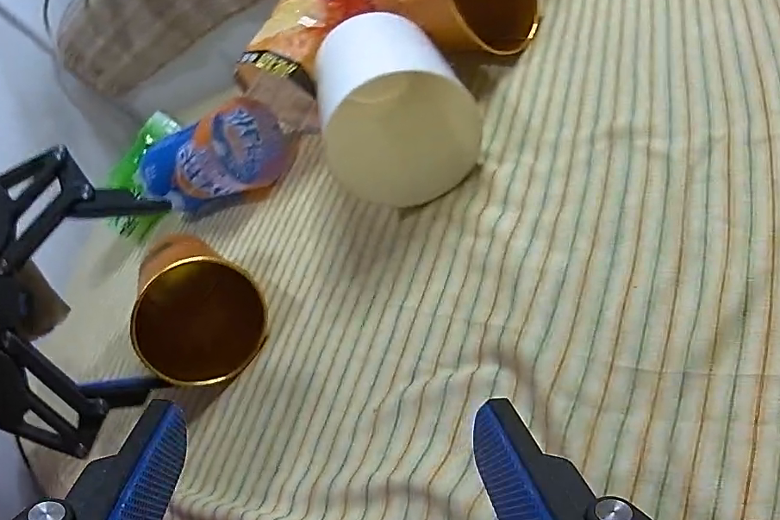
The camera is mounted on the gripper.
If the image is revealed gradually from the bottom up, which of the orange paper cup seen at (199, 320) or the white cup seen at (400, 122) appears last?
the white cup
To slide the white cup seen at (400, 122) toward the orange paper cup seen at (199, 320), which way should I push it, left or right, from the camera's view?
left
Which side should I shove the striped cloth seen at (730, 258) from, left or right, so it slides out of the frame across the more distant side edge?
right
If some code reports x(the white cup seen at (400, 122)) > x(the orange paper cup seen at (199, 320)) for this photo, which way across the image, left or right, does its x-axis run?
right
